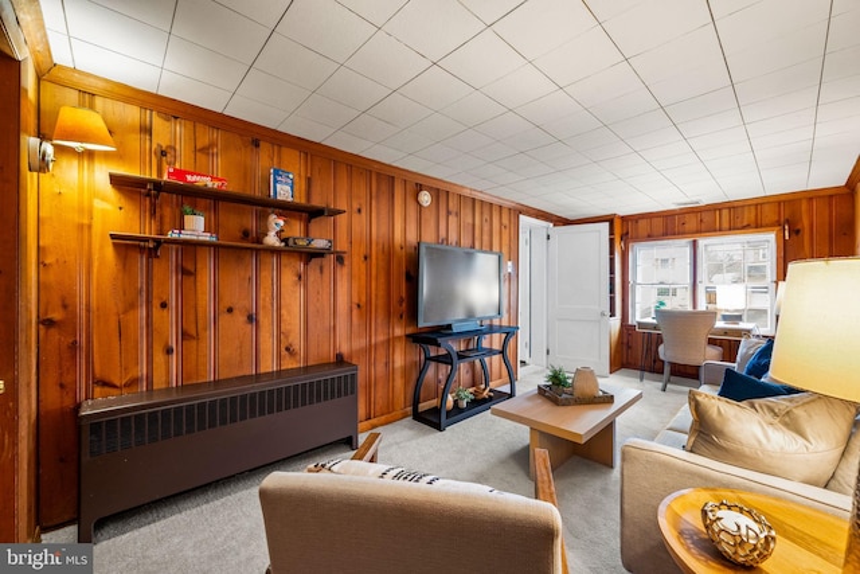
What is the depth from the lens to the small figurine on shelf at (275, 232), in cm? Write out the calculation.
Opposite edges: (275, 213), (271, 246)
True size parallel to the image plane ≈ 22.8 cm
Apparent size = √((275 − 271)² + (246 − 213)²) = 33 px
Focal length ≈ 360 px
Depth = focal length × true size / apparent size = 360 × 22.8 / 33 = 248.7 cm
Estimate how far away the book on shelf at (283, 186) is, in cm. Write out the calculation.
Opposite edges: (281, 168), (281, 200)
True size parallel to the image plane ≈ 22.6 cm
Apparent size = 200 − 168 = 32 px
Depth = focal length × true size / apparent size = 360 × 22.6 / 32 = 254.3 cm
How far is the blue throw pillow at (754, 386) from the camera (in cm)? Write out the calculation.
Opposite edges: (724, 371), (798, 393)
True size parallel to the image plane ≈ 34.6 cm
Apparent size = √((798 − 724)² + (393 − 371)²) = 77 px
Depth = focal length × true size / apparent size = 360 × 34.6 / 77 = 161.8 cm
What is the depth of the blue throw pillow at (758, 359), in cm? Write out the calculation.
Opposite edges: (770, 338), (758, 379)
True size parallel to the image plane ≈ 26.5 cm
Apparent size = √((770 − 758)² + (379 − 338)²) = 43 px
Depth = focal length × true size / apparent size = 360 × 26.5 / 43 = 221.9 cm
